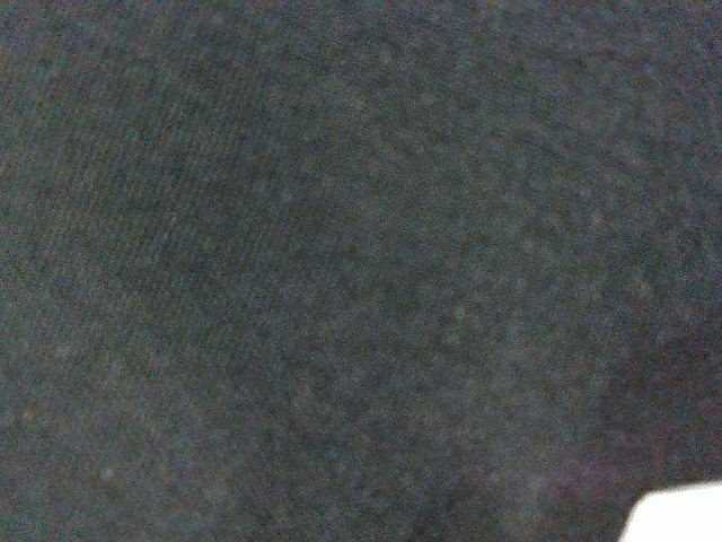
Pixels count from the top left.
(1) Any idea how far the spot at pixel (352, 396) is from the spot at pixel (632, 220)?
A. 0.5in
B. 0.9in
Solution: B
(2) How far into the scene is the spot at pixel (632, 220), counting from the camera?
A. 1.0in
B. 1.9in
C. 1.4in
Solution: B
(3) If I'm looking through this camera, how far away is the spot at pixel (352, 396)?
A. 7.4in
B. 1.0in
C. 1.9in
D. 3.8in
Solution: C
